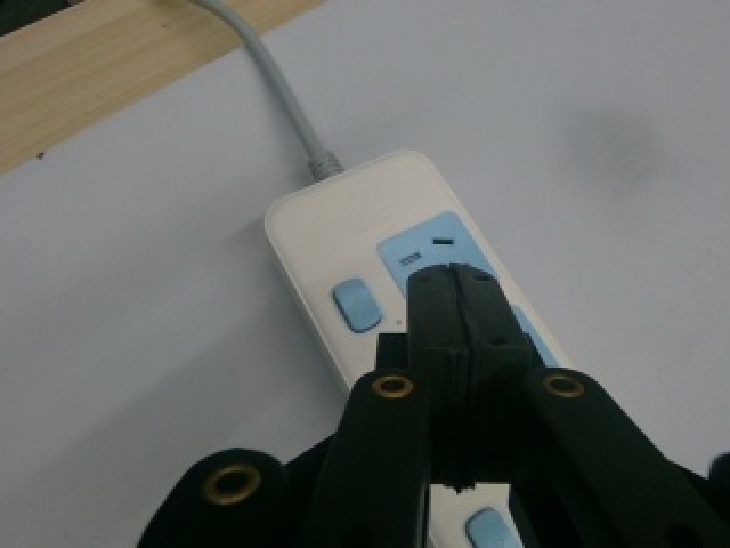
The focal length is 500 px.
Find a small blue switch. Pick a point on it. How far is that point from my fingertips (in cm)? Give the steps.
Where the fingertips would meet: pixel (443, 307), depth ≈ 11.4 cm
Small blue switch: pixel (359, 304), depth ≈ 16.6 cm
Forward = object depth - fingertip depth = 16.6 - 11.4 = 5.2 cm
Right of the fingertips ≈ -2.4 cm
Down from the fingertips ≈ 0.3 cm
Distance = √(forward² + right² + down²) = √(5.2² + (-2.4)² + 0.3²) = 5.7 cm
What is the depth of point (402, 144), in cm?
23.0
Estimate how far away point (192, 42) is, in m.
0.260
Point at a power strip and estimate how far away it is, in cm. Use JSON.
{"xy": [318, 229], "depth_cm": 17.6}
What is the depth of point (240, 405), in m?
0.179
